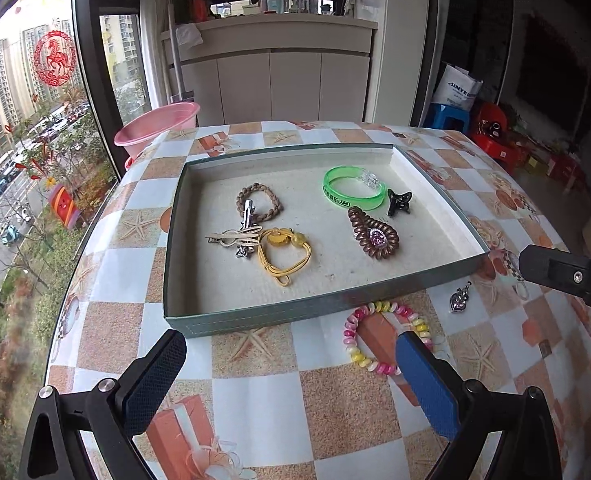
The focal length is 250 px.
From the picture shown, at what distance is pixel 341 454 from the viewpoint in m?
0.117

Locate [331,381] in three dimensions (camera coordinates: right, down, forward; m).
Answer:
(0.026, 0.098, 0.154)

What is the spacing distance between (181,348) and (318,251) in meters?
0.153

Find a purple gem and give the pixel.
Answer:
[374, 236]

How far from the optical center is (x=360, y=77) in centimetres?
124.7

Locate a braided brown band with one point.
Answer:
[260, 201]

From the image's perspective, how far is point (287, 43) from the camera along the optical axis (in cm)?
106.7

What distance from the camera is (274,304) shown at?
0.156 metres

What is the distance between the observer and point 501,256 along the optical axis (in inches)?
9.27

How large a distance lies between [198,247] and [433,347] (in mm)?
229

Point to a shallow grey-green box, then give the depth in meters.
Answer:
[246,321], 0.165 meters

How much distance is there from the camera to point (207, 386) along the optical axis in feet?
0.481

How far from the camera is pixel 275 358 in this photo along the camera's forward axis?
6.51 inches

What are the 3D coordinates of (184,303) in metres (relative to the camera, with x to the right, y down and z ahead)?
(-0.090, 0.050, 0.184)

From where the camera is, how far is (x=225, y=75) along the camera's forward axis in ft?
3.811

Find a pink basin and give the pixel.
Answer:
[156, 128]

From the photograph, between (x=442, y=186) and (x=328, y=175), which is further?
(x=442, y=186)

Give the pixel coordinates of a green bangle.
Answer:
(352, 191)

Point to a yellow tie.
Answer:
[285, 252]

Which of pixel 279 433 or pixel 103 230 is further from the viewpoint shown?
pixel 103 230

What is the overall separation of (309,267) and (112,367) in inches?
7.48

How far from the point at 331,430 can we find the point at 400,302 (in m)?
0.119

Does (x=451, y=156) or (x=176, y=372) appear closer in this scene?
(x=176, y=372)
